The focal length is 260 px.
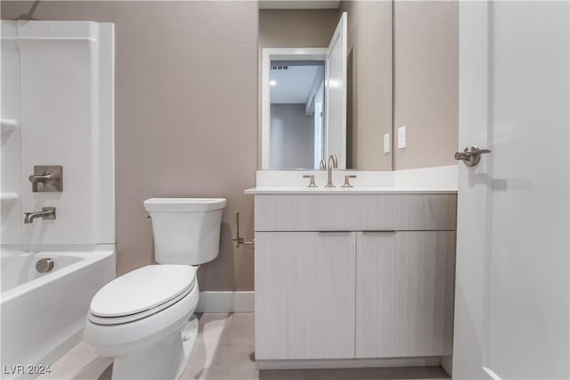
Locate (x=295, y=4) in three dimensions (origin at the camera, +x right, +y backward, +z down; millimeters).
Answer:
(62, -1574, -1126)

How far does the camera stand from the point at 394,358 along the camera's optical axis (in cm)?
107

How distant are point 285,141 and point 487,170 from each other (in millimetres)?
1049

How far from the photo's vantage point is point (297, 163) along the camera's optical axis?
1571 mm

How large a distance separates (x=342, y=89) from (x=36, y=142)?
1.88 metres

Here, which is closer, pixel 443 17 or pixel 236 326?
pixel 443 17

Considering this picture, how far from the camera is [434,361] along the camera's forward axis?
1.12 metres

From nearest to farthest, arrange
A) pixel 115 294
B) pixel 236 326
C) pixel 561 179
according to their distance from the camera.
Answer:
pixel 561 179 < pixel 115 294 < pixel 236 326

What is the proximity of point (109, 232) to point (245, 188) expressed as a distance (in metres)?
0.88

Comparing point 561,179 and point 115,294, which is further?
point 115,294

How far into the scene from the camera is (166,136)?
63.1 inches

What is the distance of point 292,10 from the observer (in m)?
1.57

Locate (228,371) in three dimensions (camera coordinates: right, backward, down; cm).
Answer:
(-24, -111, 78)

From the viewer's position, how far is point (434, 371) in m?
1.10

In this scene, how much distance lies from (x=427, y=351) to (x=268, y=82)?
156 centimetres

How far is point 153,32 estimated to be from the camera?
5.19 ft

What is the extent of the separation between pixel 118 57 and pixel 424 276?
6.62 ft

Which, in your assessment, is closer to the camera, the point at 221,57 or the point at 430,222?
the point at 430,222

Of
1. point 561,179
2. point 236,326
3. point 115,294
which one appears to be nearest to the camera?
point 561,179

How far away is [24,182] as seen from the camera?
61.4 inches

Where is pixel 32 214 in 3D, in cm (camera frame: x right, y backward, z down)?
(-145, -148, 14)

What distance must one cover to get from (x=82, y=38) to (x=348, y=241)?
1.90 meters

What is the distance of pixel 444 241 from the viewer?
1020 mm
